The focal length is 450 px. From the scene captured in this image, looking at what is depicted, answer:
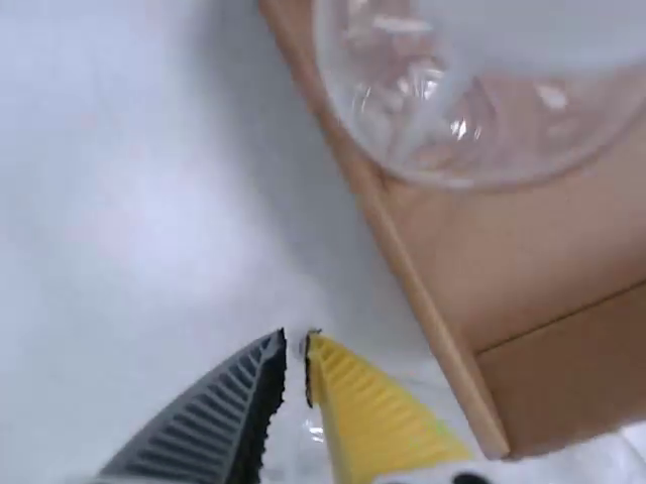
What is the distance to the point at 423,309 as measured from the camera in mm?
104

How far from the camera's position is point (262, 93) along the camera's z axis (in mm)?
139

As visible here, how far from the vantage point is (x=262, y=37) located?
0.135 meters

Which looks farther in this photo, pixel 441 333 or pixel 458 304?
pixel 458 304

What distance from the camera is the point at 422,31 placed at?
129 mm

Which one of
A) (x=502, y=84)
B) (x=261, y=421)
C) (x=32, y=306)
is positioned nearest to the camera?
(x=261, y=421)

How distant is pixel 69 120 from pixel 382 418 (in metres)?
0.135

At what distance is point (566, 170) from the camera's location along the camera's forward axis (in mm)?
133

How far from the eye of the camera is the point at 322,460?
162 mm

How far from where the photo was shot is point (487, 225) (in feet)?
0.460

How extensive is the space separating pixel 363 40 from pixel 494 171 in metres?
0.054

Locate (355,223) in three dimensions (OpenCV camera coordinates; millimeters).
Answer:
(10, -6, 143)

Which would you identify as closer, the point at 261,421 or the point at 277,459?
the point at 261,421

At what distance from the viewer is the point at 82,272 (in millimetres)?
160

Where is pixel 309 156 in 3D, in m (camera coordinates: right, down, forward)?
(-0.005, -0.027, 0.141)

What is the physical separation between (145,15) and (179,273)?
8.2cm

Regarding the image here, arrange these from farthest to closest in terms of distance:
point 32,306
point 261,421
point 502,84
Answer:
point 32,306 → point 502,84 → point 261,421

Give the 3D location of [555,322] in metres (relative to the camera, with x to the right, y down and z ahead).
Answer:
(0.073, 0.025, 0.144)

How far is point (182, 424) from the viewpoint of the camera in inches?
3.31

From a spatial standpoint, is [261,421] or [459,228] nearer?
[261,421]

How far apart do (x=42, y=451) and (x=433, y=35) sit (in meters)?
0.205

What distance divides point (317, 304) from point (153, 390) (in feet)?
0.230

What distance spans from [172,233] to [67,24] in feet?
0.239
